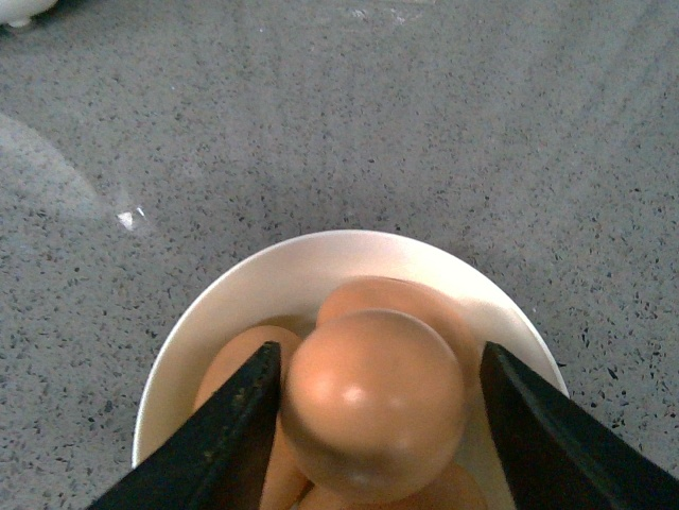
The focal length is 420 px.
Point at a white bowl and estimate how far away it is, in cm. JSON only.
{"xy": [276, 266], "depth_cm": 13.6}
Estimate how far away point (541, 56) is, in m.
0.27
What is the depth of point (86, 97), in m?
0.23
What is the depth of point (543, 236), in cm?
19.8
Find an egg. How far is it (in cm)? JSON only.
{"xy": [371, 405], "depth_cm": 8.3}
